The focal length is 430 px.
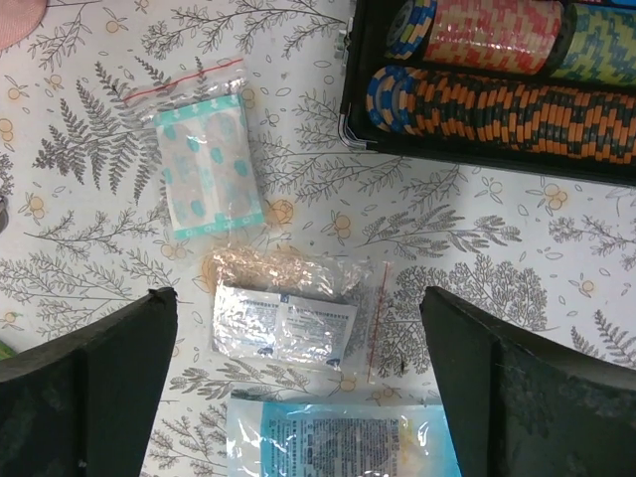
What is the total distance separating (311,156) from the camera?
298 millimetres

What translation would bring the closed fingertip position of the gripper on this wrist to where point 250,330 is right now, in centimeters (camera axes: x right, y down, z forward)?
(-4.2, 4.6, 15.7)

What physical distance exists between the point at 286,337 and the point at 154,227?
0.12m

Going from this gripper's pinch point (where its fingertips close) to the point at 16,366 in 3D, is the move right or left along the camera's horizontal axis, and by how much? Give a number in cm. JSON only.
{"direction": "left", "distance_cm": 5.1}

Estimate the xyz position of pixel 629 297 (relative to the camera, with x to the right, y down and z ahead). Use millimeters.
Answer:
(214, 41, 301)

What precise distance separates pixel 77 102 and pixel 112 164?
0.164 feet

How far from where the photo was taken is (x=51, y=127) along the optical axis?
30.2 centimetres

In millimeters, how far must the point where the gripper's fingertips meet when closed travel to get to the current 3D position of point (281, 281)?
163

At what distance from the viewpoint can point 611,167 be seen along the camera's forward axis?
0.846 feet

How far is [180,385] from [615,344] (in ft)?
1.04

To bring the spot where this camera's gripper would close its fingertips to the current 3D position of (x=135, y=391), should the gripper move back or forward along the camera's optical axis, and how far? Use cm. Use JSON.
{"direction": "back", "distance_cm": 3.9}

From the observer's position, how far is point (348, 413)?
0.32m

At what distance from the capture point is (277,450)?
0.31m

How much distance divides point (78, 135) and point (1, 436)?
292mm

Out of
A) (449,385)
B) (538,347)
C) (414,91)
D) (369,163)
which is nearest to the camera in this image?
(538,347)

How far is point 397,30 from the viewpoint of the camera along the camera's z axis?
0.821 feet

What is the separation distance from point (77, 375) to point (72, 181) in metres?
0.27

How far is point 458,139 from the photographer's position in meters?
0.26

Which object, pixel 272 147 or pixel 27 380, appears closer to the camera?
pixel 27 380

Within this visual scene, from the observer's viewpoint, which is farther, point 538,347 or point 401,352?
point 401,352

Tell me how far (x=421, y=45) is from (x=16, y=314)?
348 mm

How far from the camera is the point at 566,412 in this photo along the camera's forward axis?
0.07 meters

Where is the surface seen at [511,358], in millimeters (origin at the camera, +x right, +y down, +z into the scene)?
(39, 24, 88)

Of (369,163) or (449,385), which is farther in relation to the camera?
(369,163)

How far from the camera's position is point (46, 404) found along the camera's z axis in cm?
7.2

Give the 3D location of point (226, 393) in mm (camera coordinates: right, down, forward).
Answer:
(-70, 118, 323)

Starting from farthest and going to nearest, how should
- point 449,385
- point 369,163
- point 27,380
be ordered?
point 369,163, point 449,385, point 27,380
